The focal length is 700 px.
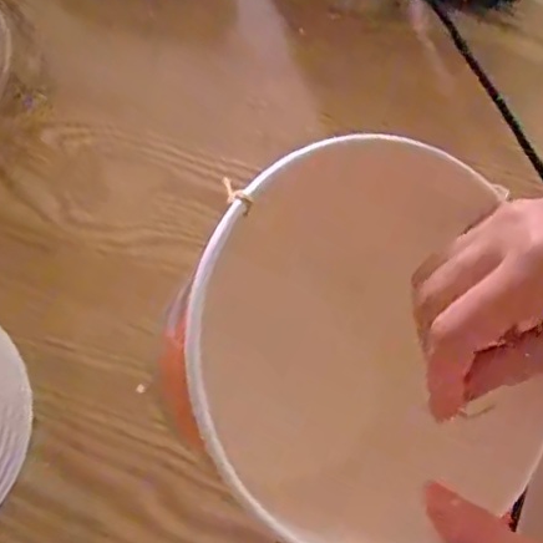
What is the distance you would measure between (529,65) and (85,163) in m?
0.309

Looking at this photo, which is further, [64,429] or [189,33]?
[189,33]

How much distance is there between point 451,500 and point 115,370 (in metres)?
0.239

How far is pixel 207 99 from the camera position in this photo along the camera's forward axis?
0.516 meters

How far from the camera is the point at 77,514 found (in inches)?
16.50

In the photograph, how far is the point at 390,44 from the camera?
1.625ft

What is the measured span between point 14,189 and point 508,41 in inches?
13.54

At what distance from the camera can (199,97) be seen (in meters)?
0.516

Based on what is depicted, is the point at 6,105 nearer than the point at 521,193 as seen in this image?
No

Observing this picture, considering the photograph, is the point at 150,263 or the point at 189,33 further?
the point at 189,33

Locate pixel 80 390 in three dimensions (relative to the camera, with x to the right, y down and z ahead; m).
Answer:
(-0.112, 0.073, 0.441)

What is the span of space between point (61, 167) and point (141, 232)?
0.073 m

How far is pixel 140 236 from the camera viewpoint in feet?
1.552

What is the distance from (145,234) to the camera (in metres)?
0.473

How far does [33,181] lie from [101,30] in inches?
4.81

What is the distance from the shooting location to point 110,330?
0.452m

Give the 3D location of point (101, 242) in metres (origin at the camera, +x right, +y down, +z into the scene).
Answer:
(-0.105, -0.017, 0.475)

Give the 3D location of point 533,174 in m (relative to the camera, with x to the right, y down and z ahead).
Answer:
(0.168, -0.062, 0.434)

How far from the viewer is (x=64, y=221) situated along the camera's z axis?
1.584 ft

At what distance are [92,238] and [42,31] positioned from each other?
158 millimetres

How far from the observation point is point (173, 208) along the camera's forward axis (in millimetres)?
478
